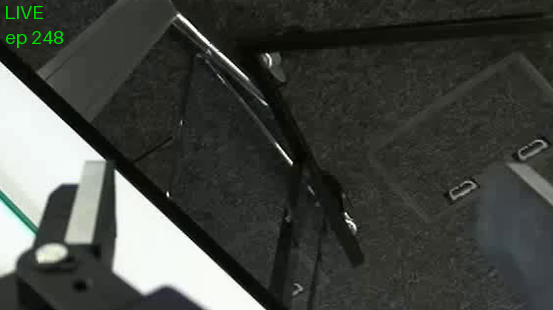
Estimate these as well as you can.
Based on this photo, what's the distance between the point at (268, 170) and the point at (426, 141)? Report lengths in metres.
0.32
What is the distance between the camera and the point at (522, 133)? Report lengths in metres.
1.36
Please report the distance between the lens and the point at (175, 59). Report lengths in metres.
1.35
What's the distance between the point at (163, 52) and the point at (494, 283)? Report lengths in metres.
0.84
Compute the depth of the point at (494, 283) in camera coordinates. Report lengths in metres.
1.53
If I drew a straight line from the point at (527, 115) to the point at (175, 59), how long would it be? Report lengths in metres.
0.67
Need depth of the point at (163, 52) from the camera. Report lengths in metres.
1.35
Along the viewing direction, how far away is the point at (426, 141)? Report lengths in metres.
1.39
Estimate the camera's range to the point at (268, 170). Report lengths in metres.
1.46
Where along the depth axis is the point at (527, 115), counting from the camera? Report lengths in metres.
1.34
